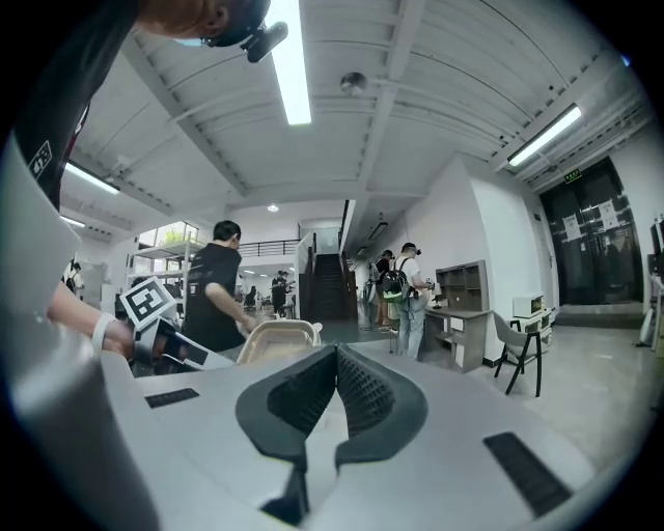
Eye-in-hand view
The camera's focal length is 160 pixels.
> How far is the point at x=393, y=211 from me, looking through this camera (m)?
3.70 m
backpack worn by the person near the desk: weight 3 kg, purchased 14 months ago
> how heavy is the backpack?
The backpack weighs 3 kg.
> Give an estimate of the distance between the point at x=397, y=179 and the point at x=275, y=339. [m]
3.10 m
> Which one is closer to the lens, the point at x=397, y=179 or the point at x=464, y=207, in this image?
the point at x=464, y=207
> Say the depth of the point at x=275, y=339. [m]
0.25 m
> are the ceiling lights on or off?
The ceiling lights are on.
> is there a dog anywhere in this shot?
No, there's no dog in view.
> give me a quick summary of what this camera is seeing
A fisheye view past dark gripper jaws into a white-walled indoor workspace with several people, a beige tray, a desk, a chair and a staircase at the back.
